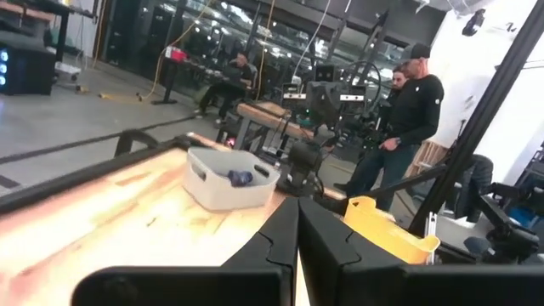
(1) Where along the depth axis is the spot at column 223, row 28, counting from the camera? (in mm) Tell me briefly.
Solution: In camera coordinates, the spot at column 223, row 28 has a depth of 4659 mm.
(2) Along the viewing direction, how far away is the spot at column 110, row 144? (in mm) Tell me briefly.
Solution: From the lens, the spot at column 110, row 144 is about 2645 mm away.
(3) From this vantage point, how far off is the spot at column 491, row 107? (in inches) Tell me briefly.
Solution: The spot at column 491, row 107 lies at roughly 27 in from the camera.
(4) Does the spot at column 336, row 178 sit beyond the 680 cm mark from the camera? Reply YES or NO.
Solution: NO
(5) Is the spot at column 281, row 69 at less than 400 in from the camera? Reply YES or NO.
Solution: YES
